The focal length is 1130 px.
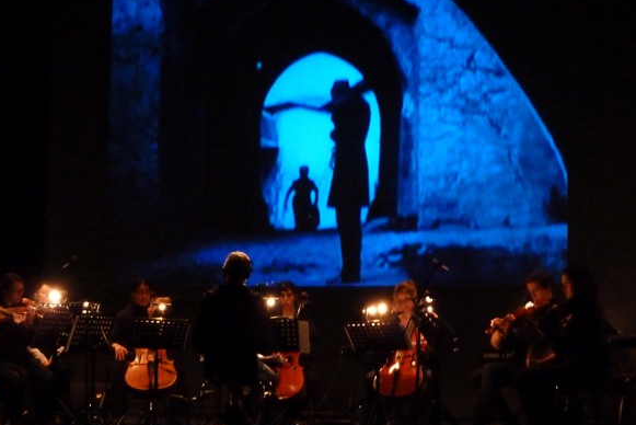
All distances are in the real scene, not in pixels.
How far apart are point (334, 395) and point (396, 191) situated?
6.81 ft

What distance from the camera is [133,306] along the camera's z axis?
9.84 m

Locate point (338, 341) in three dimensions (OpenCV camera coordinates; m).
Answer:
(0.20, 1.25, 11.01)

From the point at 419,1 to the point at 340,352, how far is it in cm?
354

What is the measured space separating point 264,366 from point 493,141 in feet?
9.99

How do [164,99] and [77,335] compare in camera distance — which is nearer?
[77,335]

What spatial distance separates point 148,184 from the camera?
11495 mm

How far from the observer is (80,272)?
1152 cm

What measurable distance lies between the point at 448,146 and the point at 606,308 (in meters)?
2.11

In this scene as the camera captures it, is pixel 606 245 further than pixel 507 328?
Yes

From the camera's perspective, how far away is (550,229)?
416 inches

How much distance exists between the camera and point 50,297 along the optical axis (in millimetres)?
9576

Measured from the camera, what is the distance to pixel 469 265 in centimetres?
1071

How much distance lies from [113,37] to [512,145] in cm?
424

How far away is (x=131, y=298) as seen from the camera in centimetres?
996

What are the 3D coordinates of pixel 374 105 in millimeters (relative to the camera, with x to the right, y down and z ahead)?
(557, -1045, 11037)

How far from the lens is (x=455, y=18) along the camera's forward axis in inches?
431

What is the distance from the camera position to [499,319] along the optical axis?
858 cm

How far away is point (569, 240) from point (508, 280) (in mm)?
683

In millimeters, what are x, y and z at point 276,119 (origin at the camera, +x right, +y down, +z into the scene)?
(-415, -924, 11255)
